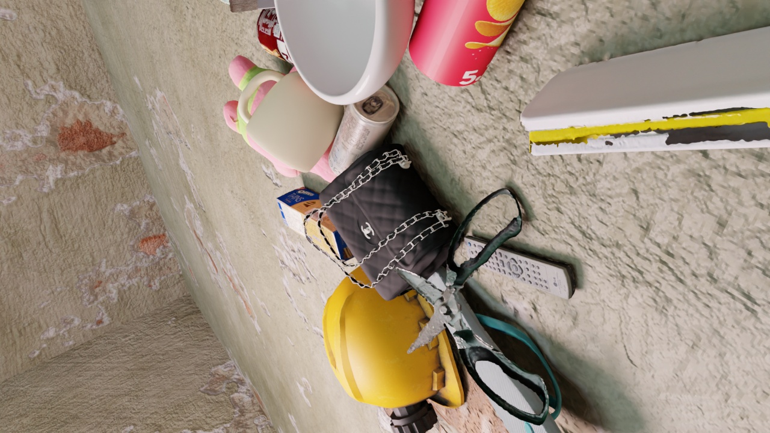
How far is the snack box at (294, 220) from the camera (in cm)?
85.9
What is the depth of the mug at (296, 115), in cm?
66.4
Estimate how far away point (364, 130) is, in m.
0.615
